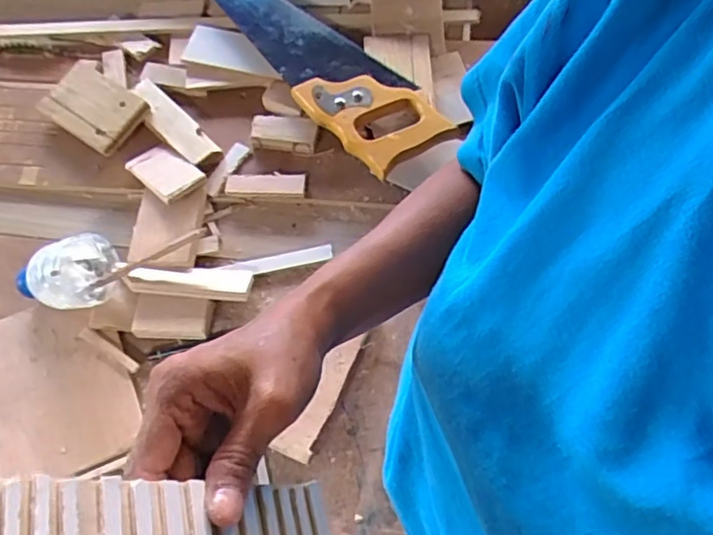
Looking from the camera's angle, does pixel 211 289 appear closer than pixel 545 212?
No

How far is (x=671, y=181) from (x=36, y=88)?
2.365ft

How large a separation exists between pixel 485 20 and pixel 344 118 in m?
0.251

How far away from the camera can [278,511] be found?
0.279 m

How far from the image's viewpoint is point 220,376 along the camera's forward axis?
25.1cm

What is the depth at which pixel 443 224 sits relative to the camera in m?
0.365

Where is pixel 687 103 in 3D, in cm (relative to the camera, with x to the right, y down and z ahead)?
(11.3, -5.6, 20.7)

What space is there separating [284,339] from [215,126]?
447 millimetres

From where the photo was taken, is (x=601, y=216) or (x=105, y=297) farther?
(x=105, y=297)

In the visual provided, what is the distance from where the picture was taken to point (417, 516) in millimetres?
378

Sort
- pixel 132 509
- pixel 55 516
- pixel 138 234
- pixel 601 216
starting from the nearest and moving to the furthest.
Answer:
pixel 55 516, pixel 132 509, pixel 601 216, pixel 138 234

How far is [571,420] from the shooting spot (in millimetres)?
249

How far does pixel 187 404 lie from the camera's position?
0.807 feet

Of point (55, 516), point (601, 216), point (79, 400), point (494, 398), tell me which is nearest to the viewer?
point (55, 516)

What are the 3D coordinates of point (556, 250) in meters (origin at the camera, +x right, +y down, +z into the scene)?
(0.084, -0.007, 0.253)

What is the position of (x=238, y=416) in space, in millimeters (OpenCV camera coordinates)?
(-50, 64, 257)

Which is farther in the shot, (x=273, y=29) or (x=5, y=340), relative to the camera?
(x=273, y=29)

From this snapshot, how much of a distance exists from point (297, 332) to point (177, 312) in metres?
0.310

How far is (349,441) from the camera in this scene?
51.8 cm

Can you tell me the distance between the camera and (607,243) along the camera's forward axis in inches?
9.09

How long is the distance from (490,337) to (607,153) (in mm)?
97

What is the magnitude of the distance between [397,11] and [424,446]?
540 millimetres

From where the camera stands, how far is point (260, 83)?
688 mm
